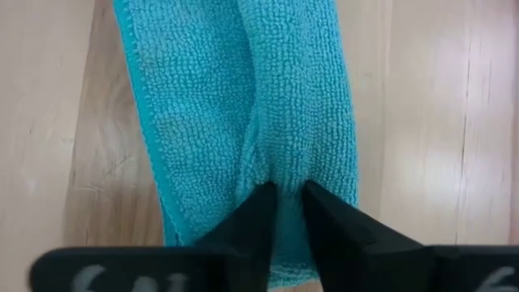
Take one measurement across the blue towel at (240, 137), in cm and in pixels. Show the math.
Real size ≈ 8.0 cm
Endpoints: (148, 152), (353, 119)
Apparent size = sqrt((353 - 148)^2 + (152 - 119)^2) = 208 px
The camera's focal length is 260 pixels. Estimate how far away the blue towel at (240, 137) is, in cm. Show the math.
Depth = focal length * real size / apparent size = 260 * 8.0 / 208 = 10.0 cm
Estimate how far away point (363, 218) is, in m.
0.072
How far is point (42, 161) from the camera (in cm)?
11.6
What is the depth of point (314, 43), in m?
0.101
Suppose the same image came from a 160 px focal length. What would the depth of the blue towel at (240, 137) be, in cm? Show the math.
Depth = focal length * real size / apparent size = 160 * 8.0 / 208 = 6.2 cm
